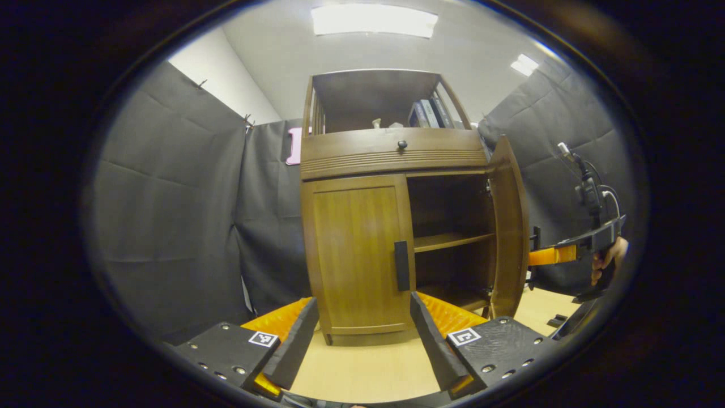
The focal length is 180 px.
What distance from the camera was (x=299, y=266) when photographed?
72.1 centimetres

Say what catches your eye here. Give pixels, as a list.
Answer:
- shelf (450, 241)
- small knob (402, 144)
- light wooden tabletop (362, 368)
- black vertical handle (401, 266)
- wooden shoe cabinet (362, 153)
